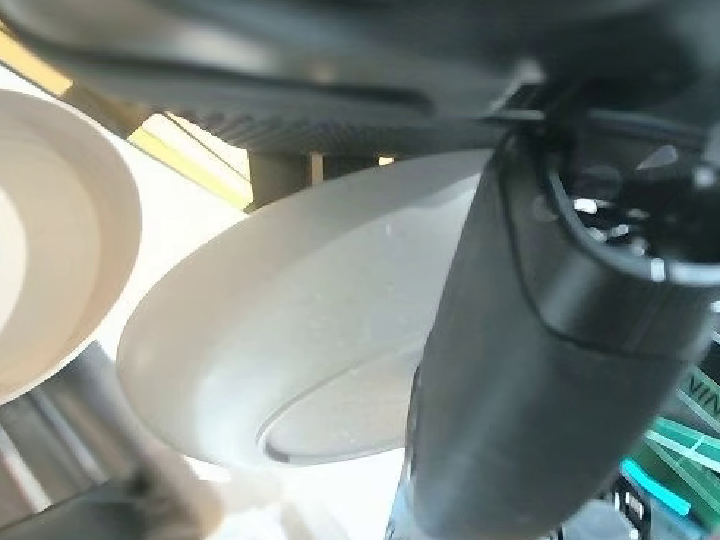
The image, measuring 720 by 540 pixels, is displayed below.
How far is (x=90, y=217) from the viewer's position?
29.8 centimetres

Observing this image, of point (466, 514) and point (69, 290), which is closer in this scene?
point (466, 514)

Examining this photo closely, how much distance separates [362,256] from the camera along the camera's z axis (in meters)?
0.106

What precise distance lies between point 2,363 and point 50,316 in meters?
0.031

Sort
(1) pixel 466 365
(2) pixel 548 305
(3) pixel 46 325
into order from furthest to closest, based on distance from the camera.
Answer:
(3) pixel 46 325 > (1) pixel 466 365 > (2) pixel 548 305

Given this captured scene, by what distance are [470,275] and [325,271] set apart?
4.6 cm

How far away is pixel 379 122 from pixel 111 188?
0.915ft

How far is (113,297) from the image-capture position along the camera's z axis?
0.269 m

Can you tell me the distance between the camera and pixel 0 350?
0.262 m

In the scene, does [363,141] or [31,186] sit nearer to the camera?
[363,141]

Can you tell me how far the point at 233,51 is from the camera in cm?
5.6

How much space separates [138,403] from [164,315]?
0.031m

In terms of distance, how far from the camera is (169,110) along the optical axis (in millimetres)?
70

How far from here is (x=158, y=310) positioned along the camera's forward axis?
11.3 centimetres

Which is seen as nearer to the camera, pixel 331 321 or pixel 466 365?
pixel 466 365

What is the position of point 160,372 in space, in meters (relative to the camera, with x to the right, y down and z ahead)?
(-0.051, 0.027, 0.121)

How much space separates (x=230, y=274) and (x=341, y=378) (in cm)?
4.5

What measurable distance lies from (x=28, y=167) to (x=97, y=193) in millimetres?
47

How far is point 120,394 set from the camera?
0.280 meters

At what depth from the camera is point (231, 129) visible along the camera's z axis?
8.0 centimetres

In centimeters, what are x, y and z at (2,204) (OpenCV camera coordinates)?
(-21.6, -3.9, 30.1)

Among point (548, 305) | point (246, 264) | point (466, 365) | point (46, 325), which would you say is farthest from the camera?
point (46, 325)

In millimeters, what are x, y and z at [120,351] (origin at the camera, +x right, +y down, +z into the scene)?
(-60, 21, 121)
